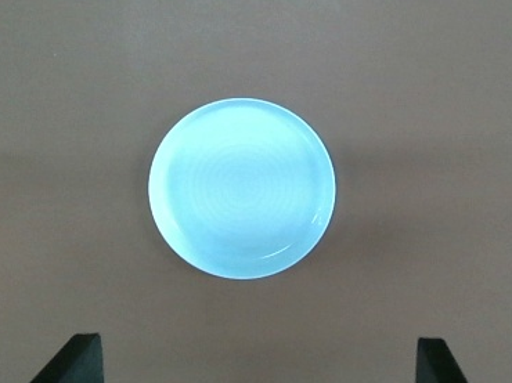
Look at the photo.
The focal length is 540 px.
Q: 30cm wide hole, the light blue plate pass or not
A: Yes.
